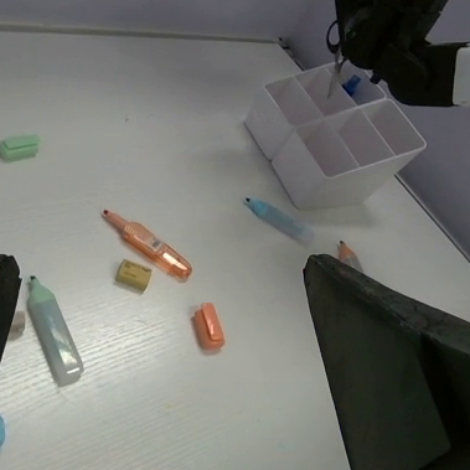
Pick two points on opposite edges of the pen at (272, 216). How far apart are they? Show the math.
Actual size ≈ 10.3 cm
Endpoints: (244, 199), (311, 239)
Apparent size = sqrt((311 - 244)^2 + (239 - 199)^2) = 78 px
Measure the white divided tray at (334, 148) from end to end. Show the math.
Actual size ≈ 21.0 cm
Endpoints: (285, 79), (373, 190)
Apparent size = sqrt((373 - 285)^2 + (190 - 79)^2) = 142 px
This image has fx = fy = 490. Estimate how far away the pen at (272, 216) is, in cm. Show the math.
Distance = focal length * actual size / apparent size = 490 * 10.3 / 78 = 64.7 cm
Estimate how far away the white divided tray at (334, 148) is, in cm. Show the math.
Distance = focal length * actual size / apparent size = 490 * 21.0 / 142 = 72.5 cm
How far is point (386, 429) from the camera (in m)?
0.094
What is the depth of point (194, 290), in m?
0.521
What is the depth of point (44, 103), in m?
0.616
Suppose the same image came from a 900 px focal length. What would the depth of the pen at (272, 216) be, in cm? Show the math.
Distance = focal length * actual size / apparent size = 900 * 10.3 / 78 = 118.8 cm
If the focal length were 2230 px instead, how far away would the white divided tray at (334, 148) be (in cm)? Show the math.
Distance = focal length * actual size / apparent size = 2230 * 21.0 / 142 = 329.8 cm
